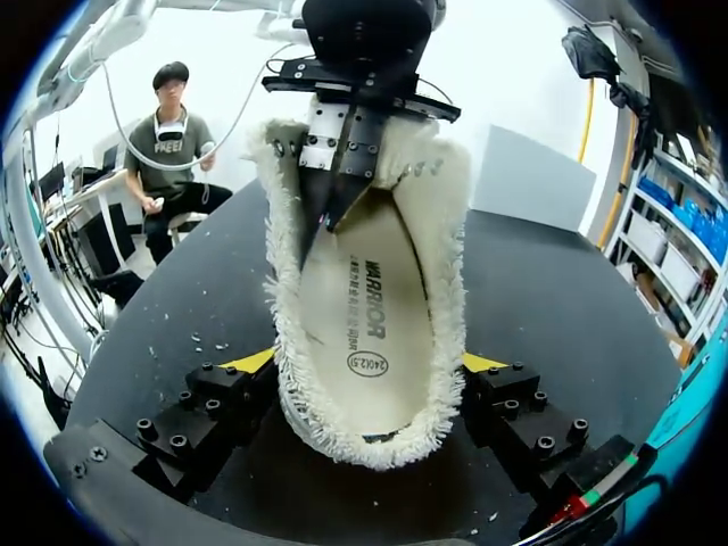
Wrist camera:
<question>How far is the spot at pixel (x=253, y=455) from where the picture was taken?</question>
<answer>Around 0.076 metres.</answer>
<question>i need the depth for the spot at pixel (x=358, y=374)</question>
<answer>Estimated at 0.091 metres.</answer>
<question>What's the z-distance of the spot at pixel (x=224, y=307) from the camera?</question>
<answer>Looks like 0.146 metres.</answer>
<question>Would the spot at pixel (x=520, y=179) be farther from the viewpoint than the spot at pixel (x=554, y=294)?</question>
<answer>yes</answer>
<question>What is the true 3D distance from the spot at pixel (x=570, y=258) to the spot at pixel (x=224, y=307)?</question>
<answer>I'd say 0.418 metres.</answer>
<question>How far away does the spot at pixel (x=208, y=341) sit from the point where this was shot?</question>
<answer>Somewhere near 0.121 metres.</answer>
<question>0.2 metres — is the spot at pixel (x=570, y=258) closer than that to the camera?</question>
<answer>no</answer>
